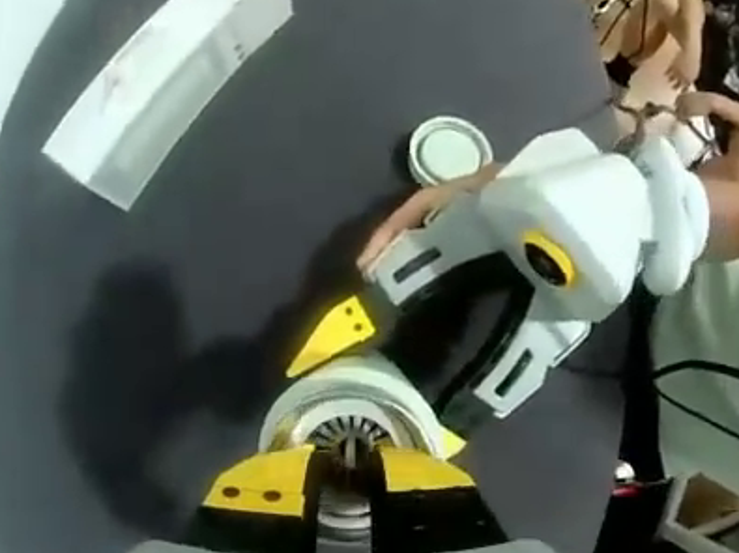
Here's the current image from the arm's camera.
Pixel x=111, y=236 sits 28 cm from the camera.
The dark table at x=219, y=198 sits 28 cm from the camera.
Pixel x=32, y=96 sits 30 cm from the camera.
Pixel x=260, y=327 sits 27 cm from the camera.
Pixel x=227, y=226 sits 28 cm from the camera.
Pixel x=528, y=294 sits 18 cm from the camera.
